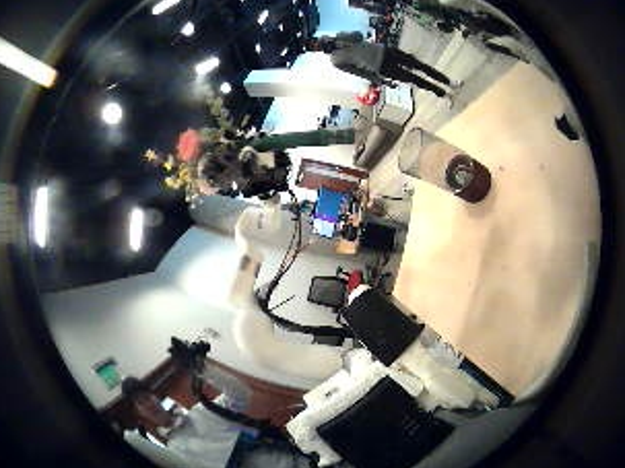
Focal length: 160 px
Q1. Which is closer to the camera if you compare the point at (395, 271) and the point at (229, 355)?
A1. point at (229, 355)

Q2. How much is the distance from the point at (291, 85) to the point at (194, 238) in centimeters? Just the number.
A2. 400

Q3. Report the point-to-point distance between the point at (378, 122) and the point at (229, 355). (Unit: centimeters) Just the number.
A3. 386

